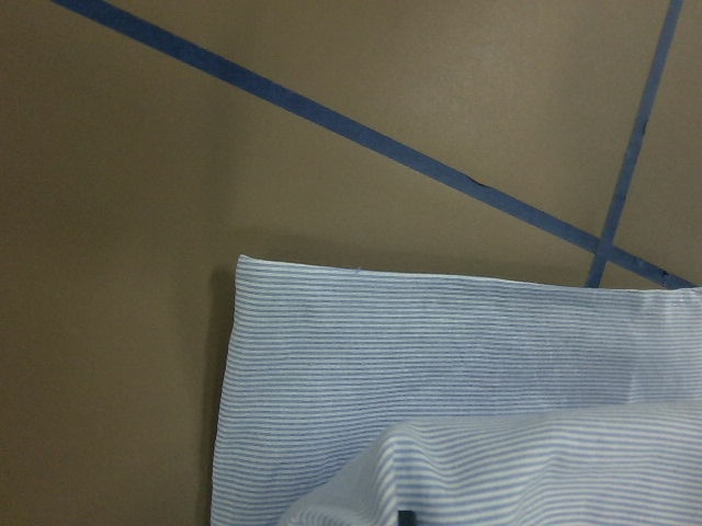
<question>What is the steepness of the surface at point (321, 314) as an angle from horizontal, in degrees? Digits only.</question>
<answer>6</answer>
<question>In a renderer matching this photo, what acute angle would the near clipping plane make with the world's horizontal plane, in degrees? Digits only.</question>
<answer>18</answer>
